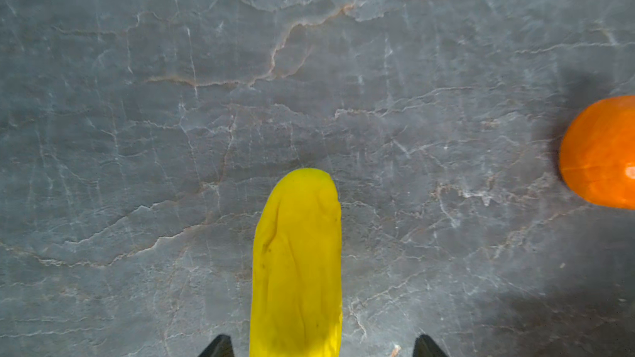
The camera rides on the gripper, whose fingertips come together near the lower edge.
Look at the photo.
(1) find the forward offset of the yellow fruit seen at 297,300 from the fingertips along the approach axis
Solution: 2.4 cm.
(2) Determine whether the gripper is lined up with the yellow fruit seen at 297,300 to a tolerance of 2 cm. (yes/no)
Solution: Yes.
